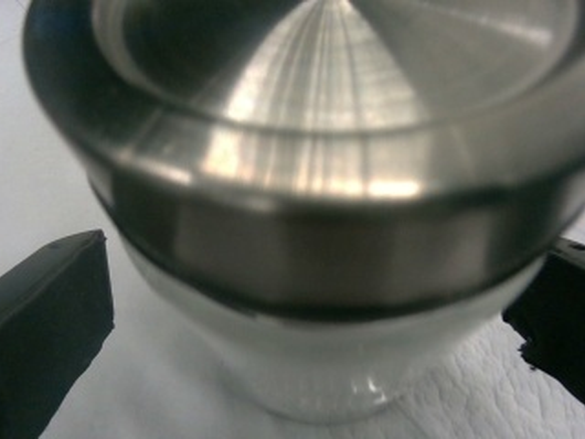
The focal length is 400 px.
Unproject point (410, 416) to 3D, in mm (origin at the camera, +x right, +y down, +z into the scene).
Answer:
(34, 57, 116)

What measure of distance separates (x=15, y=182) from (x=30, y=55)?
96mm

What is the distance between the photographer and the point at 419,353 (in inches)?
4.94

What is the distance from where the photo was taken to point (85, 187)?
169 millimetres

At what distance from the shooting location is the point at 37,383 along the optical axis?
0.059m

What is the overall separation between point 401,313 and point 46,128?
185 millimetres

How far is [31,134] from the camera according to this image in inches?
7.44

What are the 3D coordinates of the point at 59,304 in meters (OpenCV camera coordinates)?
(-0.040, 0.014, 0.065)

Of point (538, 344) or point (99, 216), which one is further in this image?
point (99, 216)

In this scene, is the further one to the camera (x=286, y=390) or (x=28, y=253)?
(x=28, y=253)

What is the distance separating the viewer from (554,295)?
77 millimetres

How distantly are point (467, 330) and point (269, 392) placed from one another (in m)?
0.065

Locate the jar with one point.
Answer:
(322, 183)

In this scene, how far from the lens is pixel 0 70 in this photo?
0.718 ft

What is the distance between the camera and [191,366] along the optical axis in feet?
0.415

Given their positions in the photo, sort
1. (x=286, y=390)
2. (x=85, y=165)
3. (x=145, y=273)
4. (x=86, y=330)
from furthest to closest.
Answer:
(x=85, y=165)
(x=145, y=273)
(x=286, y=390)
(x=86, y=330)

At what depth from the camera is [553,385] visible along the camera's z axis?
0.119m

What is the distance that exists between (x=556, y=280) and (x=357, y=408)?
6.8 centimetres
